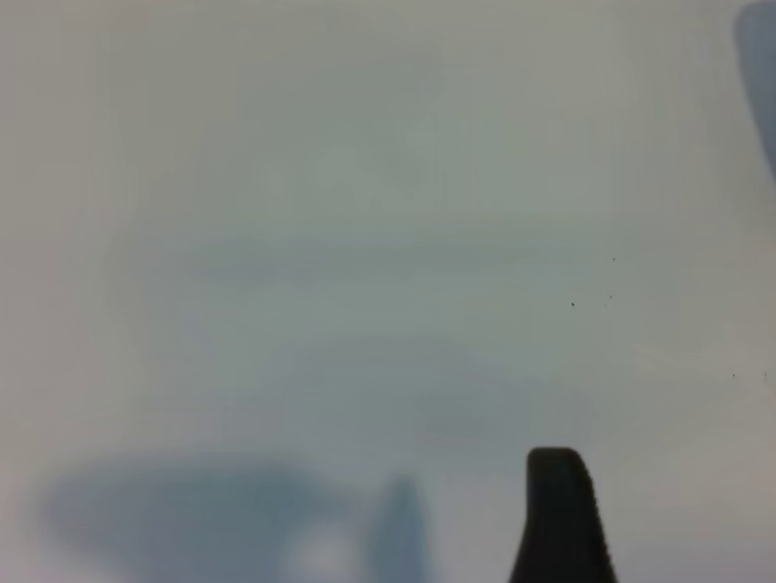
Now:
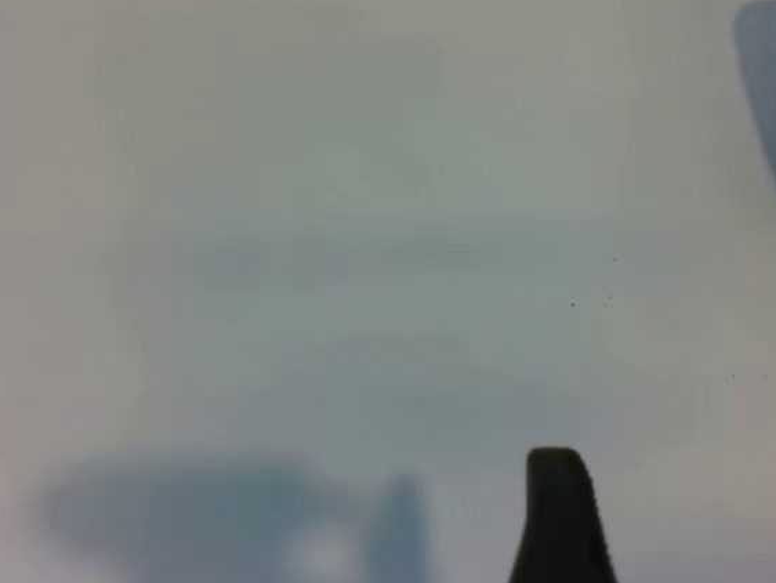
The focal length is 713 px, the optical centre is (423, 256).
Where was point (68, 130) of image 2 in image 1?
[68, 132]
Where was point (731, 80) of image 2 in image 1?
[730, 81]
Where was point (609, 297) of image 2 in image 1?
[609, 299]
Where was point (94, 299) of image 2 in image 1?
[94, 300]
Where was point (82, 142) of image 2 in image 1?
[82, 144]
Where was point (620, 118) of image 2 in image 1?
[620, 119]
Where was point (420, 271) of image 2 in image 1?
[420, 272]
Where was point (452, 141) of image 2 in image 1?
[452, 142]
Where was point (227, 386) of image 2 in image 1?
[227, 387]
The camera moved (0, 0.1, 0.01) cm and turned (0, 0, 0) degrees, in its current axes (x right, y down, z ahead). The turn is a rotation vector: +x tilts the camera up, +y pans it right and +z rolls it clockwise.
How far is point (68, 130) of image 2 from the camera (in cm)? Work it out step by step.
Match in image 1: (68, 132)
Lens distortion: small
Without the rotation = (68, 132) rotated by (0, 0, 0) degrees = (68, 132)
Shift in y = 132 − 130 = 2 px, too small to triangulate
Depth by eye ≈ 37.6 cm
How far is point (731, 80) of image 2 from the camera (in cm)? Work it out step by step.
Match in image 1: (730, 81)
Lens distortion: small
Without the rotation = (730, 81) rotated by (0, 0, 0) degrees = (730, 81)
Shift in x = 730 − 731 = -1 px, too small to triangulate
Depth by eye ≈ 40.2 cm
